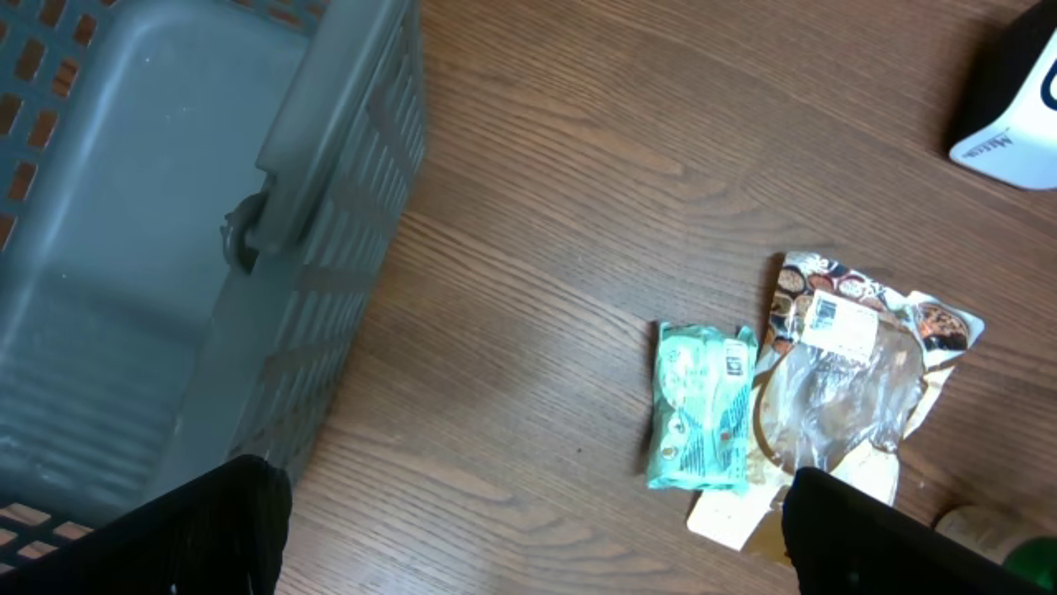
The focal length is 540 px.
Prompt: Moving sideways at a steady speed, the teal packet at (x=706, y=357) would exit the picture slowest by heading which way, right or left?
Response: left

Prompt: The teal packet at (x=706, y=357) would end up on which side, left or right, if the picture were turned through 360°?
Response: right

